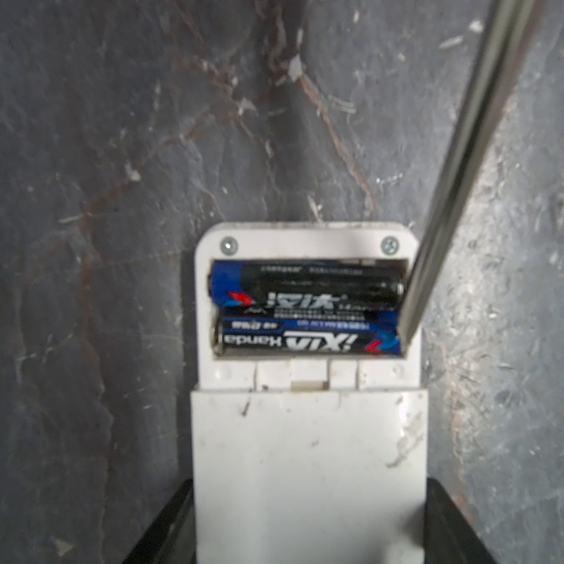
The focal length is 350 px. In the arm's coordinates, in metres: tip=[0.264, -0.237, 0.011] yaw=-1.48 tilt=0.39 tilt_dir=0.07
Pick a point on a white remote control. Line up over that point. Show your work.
White remote control: pixel (309, 460)
Where the gripper would land: (306, 505)
Offset right in the picture ≈ 0.000 m
Offset up in the picture ≈ 0.018 m
Picture right, in the arm's axes = (cos(yaw), sin(yaw)) = (cos(-1.48), sin(-1.48)) = (0.091, -0.996)
Picture up, in the arm's axes = (-sin(yaw), cos(yaw)) = (0.996, 0.091)
Move = offset right × picture right + offset up × picture up = 0.000 × (0.091, -0.996) + 0.018 × (0.996, 0.091) = (0.018, 0.002) m
New position = tip + move = (0.264, -0.237) + (0.018, 0.002) = (0.282, -0.235) m
Distance to move = √(0.018² + 0.002²) = 0.018 m
Lined up before moving (within 0.02 m)? 0.018 < 0.02, so yes
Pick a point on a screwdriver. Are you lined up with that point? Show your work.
Screwdriver: pixel (464, 141)
Where the gripper would land: (306, 505)
Offset right in the picture ≈ 0.020 m
Offset up in the picture ≈ 0.074 m
Picture right, in the arm's axes = (cos(yaw), sin(yaw)) = (cos(-1.48), sin(-1.48)) = (0.091, -0.996)
Picture up, in the arm's axes = (-sin(yaw), cos(yaw)) = (0.996, 0.091)
Move = offset right × picture right + offset up × picture up = 0.020 × (0.091, -0.996) + 0.074 × (0.996, 0.091) = (0.076, -0.013) m
New position = tip + move = (0.264, -0.237) + (0.076, -0.013) = (0.340, -0.250) m
Distance to move = √(0.076² + (-0.013)²) = 0.077 m
Lined up (within 0.02 m)? 0.077 ≥ 0.02, so no
